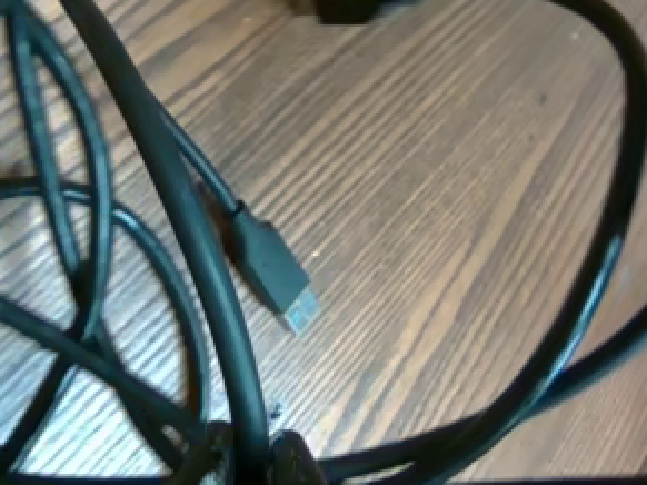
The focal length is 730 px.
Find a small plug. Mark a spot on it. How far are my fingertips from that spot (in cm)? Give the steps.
Where the fingertips would meet: at (257, 461), depth ≈ 9.5 cm
Small plug: at (270, 268), depth ≈ 20.5 cm
Forward = object depth − fingertip depth = 20.5 − 9.5 = 11.0 cm
Right of the fingertips ≈ 0.3 cm
Down from the fingertips ≈ -1.6 cm
Total distance = √(forward² + right² + down²) = √(11.0² + 0.3² + (-1.6)²) = 11.1 cm
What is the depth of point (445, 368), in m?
0.266
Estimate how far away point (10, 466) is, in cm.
16.5
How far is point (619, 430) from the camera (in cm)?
35.1
